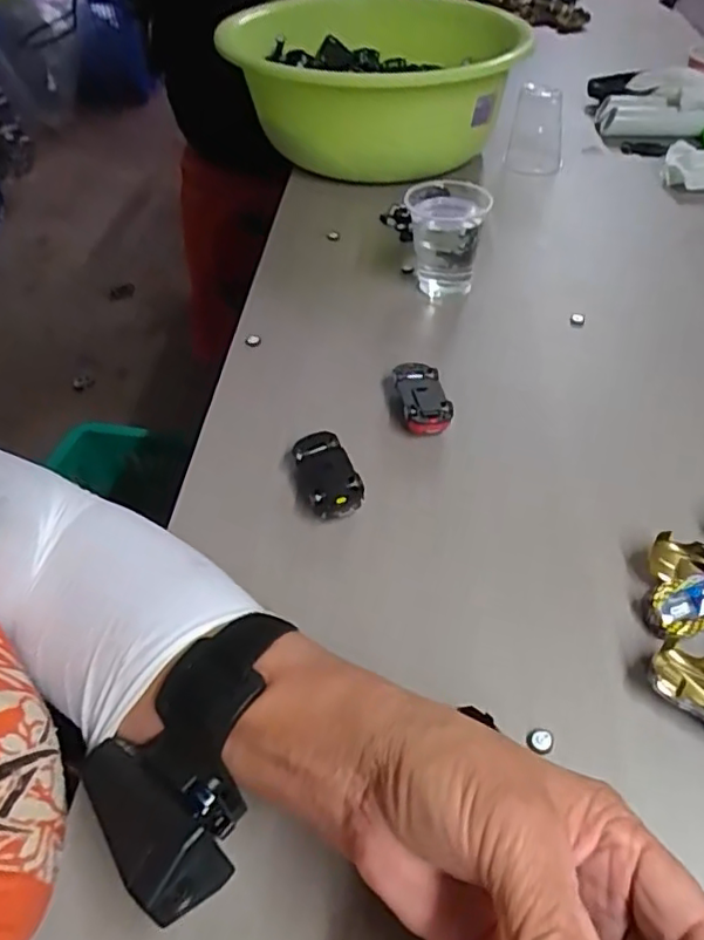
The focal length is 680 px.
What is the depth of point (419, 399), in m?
0.444
